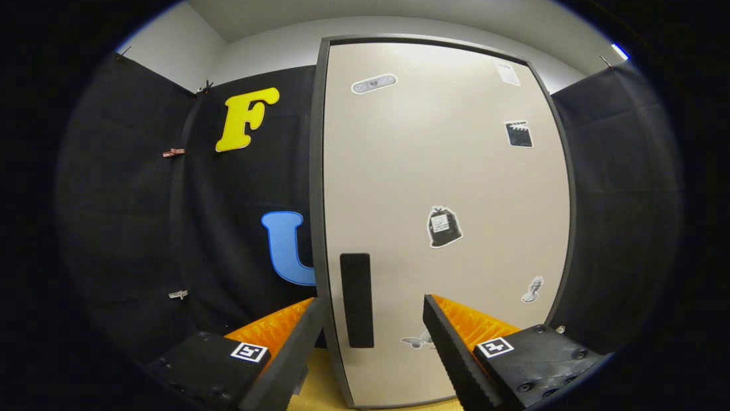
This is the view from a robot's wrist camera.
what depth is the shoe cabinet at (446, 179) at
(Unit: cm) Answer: 22.8 cm
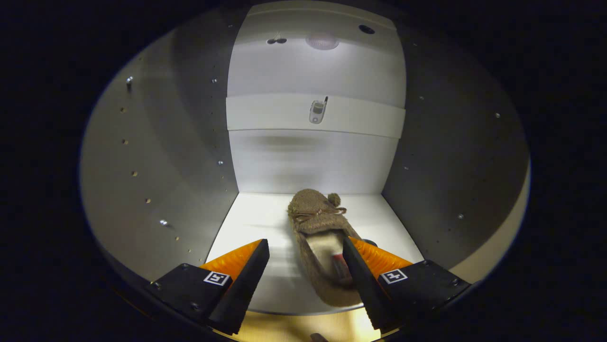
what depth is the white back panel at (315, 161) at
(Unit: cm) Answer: 29.1 cm
